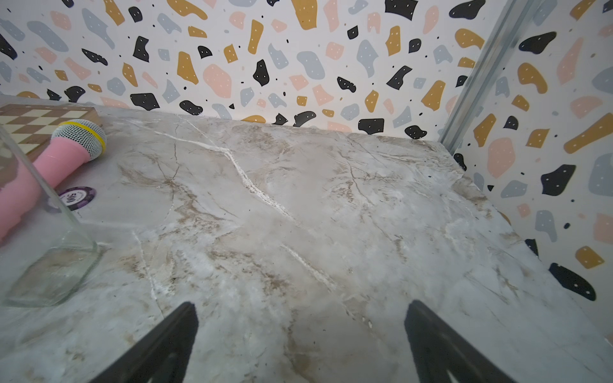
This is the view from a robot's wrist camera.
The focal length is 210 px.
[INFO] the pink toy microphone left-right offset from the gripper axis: Left 29.2 centimetres.
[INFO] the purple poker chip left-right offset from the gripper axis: Left 26.5 centimetres.
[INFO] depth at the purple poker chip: 25.0 centimetres.
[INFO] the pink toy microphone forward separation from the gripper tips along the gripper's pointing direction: 19.1 centimetres.
